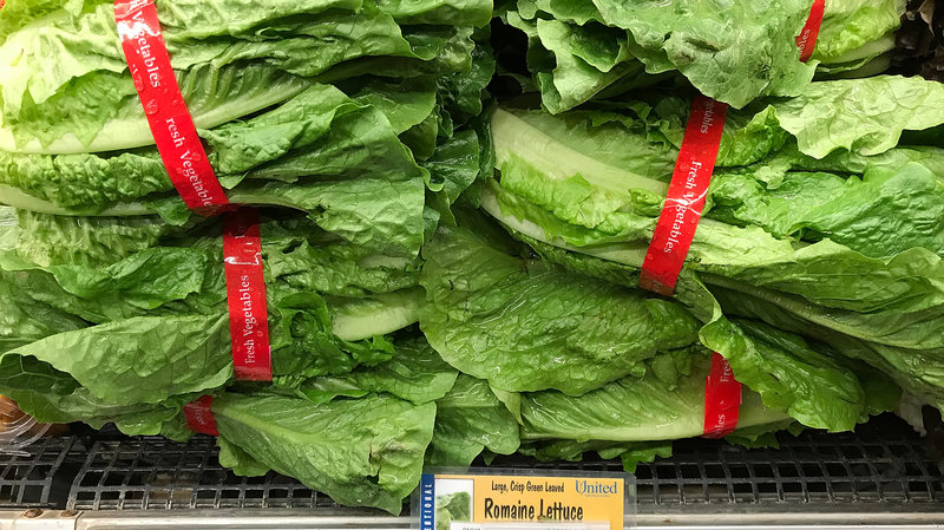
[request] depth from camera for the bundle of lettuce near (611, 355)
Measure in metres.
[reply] 0.582 metres
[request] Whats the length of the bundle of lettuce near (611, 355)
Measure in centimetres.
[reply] 29.0 centimetres
